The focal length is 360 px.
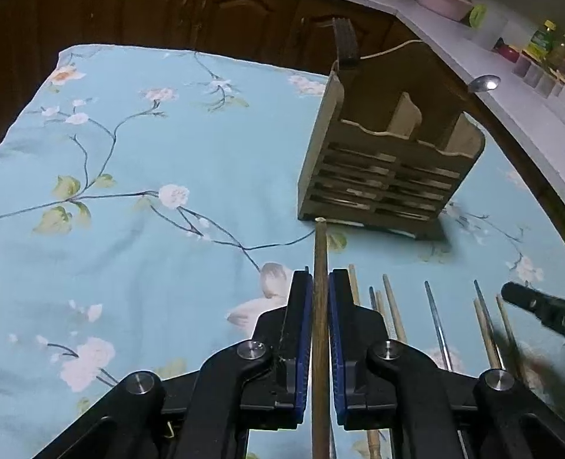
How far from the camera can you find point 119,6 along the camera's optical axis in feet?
3.33

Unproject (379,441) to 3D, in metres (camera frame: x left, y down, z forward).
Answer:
(-0.066, 0.158, 0.228)

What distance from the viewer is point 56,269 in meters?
0.25

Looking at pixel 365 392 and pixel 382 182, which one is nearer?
pixel 365 392

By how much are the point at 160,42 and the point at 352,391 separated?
1.37 m

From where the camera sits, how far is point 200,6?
106.2 cm

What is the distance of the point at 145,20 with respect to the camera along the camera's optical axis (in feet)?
3.52

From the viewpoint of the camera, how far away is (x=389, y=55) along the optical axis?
0.29 m

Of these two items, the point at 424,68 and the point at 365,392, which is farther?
the point at 424,68

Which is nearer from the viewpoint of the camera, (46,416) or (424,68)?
(46,416)

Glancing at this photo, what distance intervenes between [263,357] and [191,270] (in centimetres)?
23.0

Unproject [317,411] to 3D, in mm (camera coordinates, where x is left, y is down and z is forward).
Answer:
(-10, 59, 107)

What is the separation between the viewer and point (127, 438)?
0.169ft

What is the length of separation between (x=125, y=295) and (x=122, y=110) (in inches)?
10.06

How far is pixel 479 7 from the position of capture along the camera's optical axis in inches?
38.21

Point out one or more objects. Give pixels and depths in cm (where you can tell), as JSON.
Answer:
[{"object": "spoon", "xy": [485, 84], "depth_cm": 30.5}, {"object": "blue floral cloth", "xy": [128, 186], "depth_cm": 33.2}, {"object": "wooden utensil holder", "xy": [386, 168], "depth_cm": 31.1}, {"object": "dark brown chopstick", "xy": [319, 361]}]

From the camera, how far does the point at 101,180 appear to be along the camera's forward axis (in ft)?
1.07

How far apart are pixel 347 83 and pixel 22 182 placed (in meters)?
0.34
